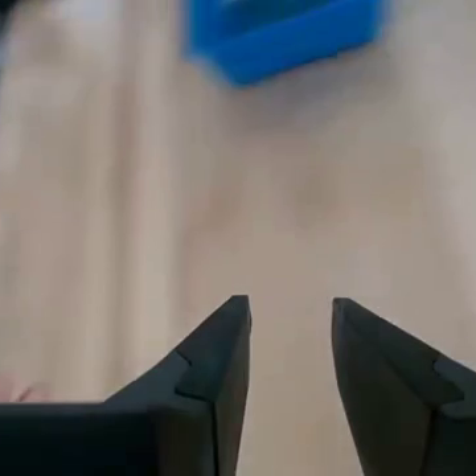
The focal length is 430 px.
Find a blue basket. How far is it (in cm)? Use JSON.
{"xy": [259, 37], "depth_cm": 32.5}
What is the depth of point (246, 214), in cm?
32.1
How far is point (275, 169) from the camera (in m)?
0.326
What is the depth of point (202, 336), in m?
0.080
